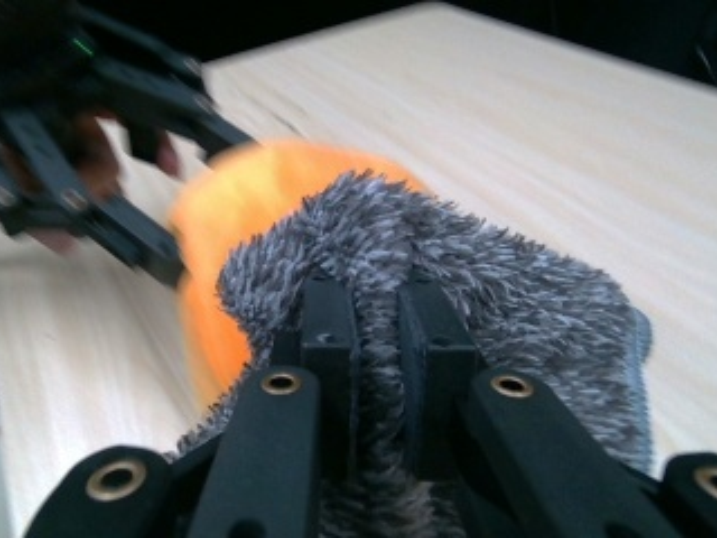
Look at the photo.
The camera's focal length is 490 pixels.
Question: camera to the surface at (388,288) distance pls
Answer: Approximately 96 mm.

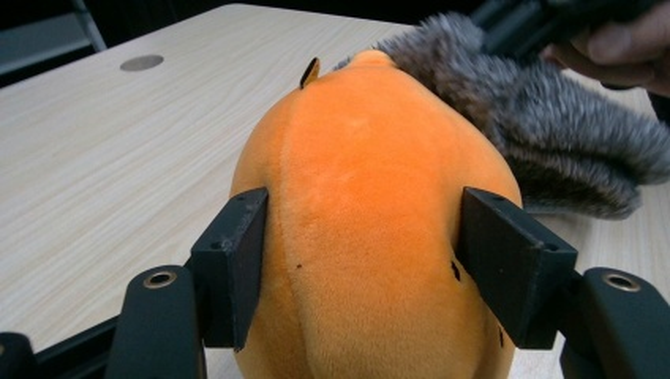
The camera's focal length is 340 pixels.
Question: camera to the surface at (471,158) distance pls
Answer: Approximately 104 mm.

